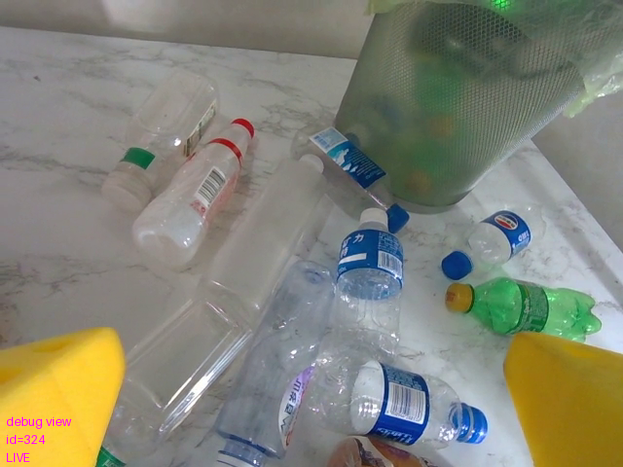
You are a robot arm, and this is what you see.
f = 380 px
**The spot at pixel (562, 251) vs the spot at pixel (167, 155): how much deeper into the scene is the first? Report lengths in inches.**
By about 7 inches.

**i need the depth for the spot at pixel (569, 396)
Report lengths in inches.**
3 inches from the camera.

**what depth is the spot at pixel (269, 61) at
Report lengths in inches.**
Roughly 23 inches.

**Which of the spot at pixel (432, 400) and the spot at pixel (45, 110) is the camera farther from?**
My answer is the spot at pixel (45, 110).

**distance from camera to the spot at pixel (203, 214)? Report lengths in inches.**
Looks like 13 inches.

